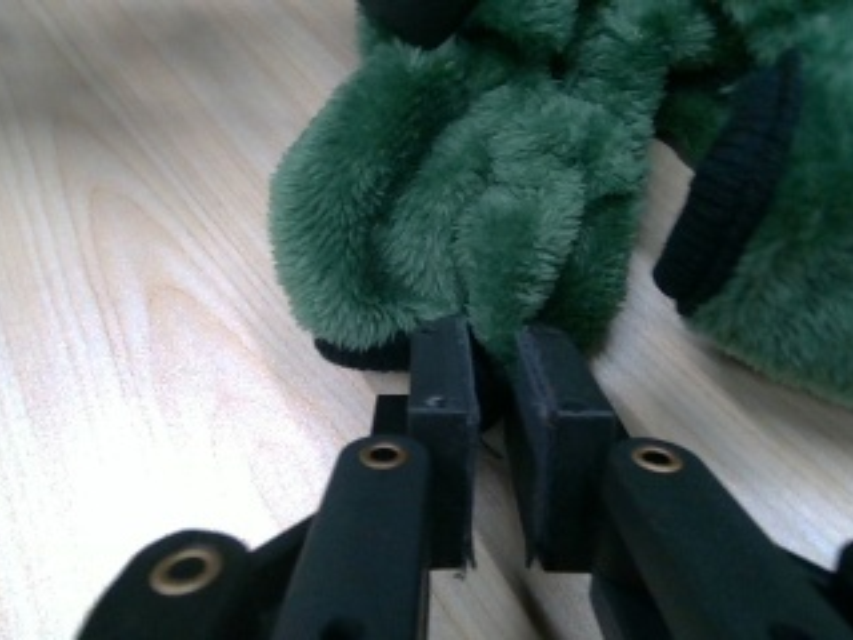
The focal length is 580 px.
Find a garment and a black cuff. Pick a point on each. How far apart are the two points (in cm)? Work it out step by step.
Garment: pixel (462, 212), depth ~ 11.5 cm
Black cuff: pixel (731, 201), depth ~ 9.1 cm
Gap in the image plane ~ 4.1 cm
Depth gap = 11.5 - 9.1 = 2.4 cm
Total distance = sqrt(gap in the image plane**2 + depth gap**2) = sqrt(4.1**2 + 2.4**2) = 4.8 cm
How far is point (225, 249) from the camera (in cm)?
14.3
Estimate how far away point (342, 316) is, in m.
0.110
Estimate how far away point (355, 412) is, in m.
0.117
